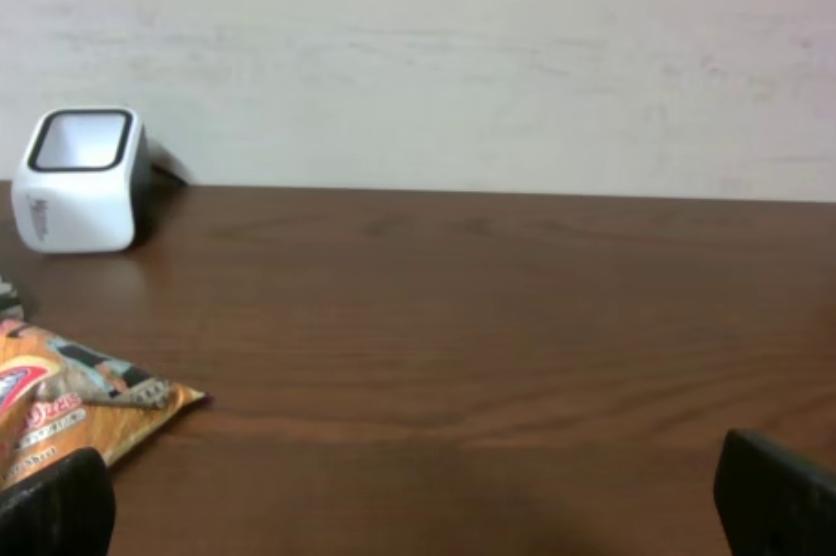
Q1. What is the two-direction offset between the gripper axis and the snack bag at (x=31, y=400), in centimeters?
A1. The gripper should go 17.7 centimeters to the left and 9.7 centimeters down.

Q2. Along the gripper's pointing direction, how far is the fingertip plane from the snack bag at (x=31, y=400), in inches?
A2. The snack bag at (x=31, y=400): 6.2 inches.

